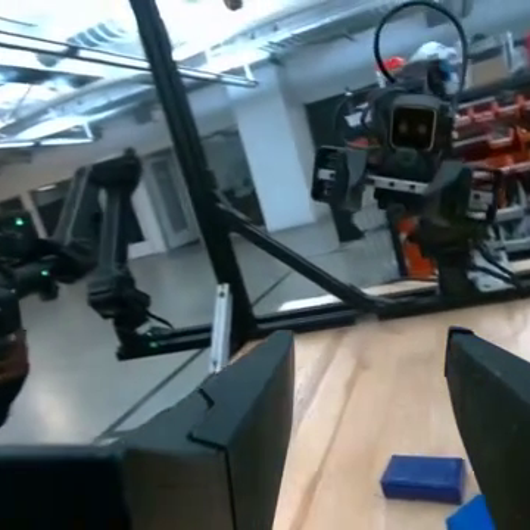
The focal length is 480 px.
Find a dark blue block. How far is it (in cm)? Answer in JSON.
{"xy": [420, 477], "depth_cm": 36.4}
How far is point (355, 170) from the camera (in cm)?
45.5
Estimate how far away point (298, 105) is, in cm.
516.6
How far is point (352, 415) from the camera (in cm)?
50.7
